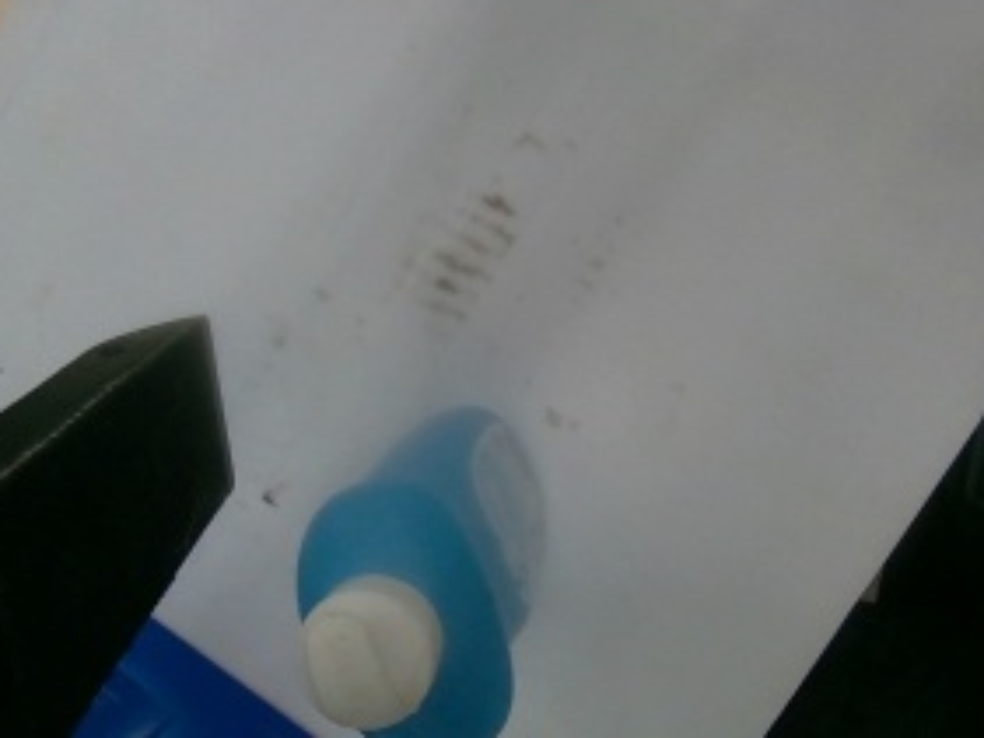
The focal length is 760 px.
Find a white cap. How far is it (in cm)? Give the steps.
Location: (376, 638)
Edges: (306, 654), (439, 654)
Apparent size = 439 - 306 = 133 px
Real size ≈ 3.0 cm
Depth = focal length · real size / apparent size = 760 · 3.0 / 133 = 17.1 cm
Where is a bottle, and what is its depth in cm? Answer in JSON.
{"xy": [421, 550], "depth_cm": 19.6}
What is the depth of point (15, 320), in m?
0.381
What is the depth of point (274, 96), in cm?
36.8
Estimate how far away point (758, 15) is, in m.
0.347
